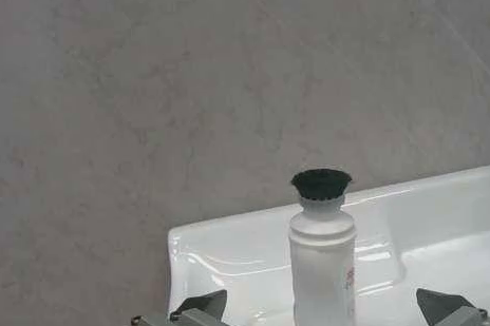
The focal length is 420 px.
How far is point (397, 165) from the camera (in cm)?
43.9
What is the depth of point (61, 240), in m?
0.390
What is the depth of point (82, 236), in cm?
39.3
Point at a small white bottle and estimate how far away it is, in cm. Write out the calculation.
Position in the image: (321, 260)
Edge pixels: (290, 250), (354, 250)
Apparent span = 354 - 290 = 64 px
True span ≈ 3.6 cm
Distance = focal length * true span / apparent span = 420 * 3.6 / 64 = 23.6 cm
